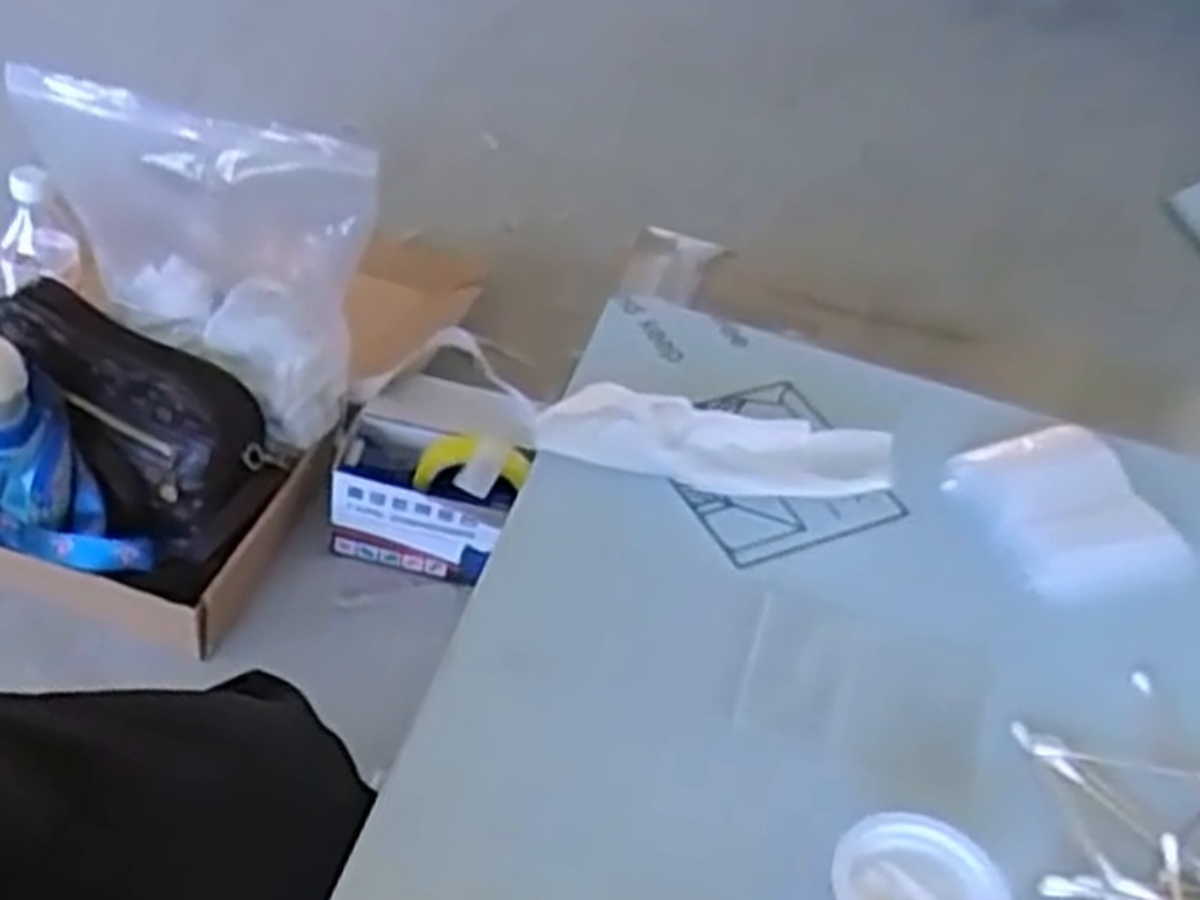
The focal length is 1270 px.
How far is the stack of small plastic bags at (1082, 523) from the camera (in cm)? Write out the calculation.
Endpoints: (947, 464), (1189, 567)
True span ~ 11.4 cm
Span in pixels = sqrt((1189 - 947)**2 + (567 - 464)**2) = 263 px
Depth = focal length * true span / span in pixels = 1270 * 11.4 / 263 = 55.0 cm
